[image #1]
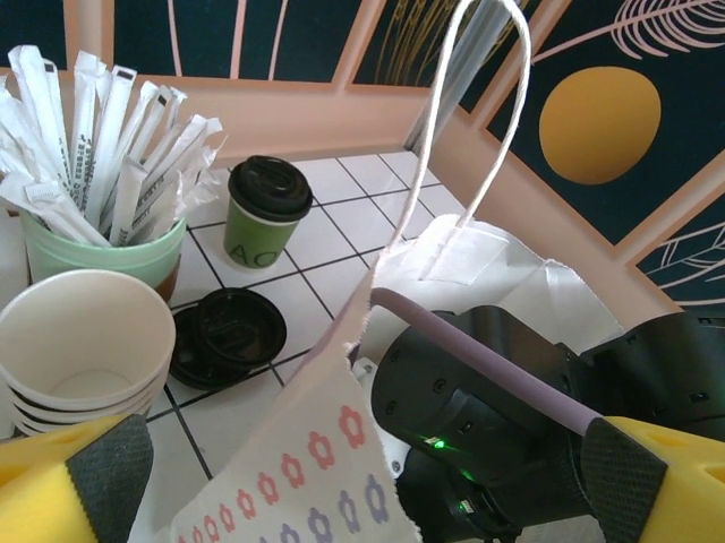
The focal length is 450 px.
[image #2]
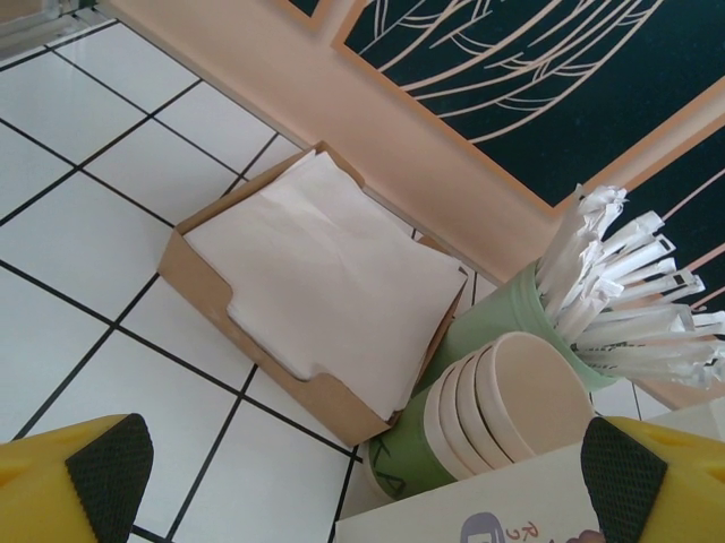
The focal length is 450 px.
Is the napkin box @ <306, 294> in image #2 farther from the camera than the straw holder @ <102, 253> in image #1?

Yep

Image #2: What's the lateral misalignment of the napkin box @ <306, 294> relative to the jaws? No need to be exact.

5 centimetres left

